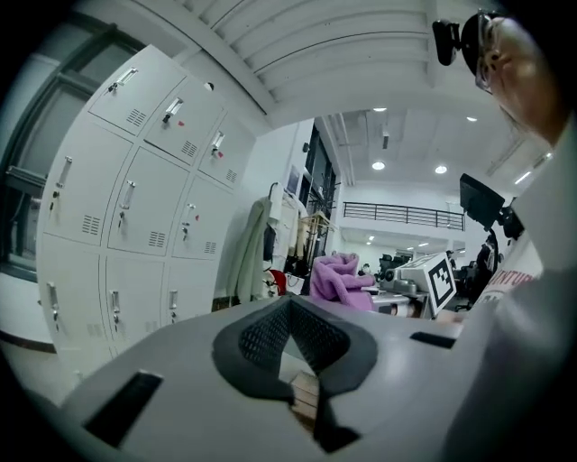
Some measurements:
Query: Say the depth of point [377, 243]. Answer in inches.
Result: 256.7 inches.
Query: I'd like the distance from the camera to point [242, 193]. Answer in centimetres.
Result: 145.5 centimetres.
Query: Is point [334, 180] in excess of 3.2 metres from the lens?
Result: Yes.
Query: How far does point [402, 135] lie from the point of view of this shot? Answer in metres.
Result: 3.353 metres.
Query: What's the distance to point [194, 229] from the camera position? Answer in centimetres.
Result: 63.5 centimetres.
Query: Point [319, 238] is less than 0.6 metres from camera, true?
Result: No.
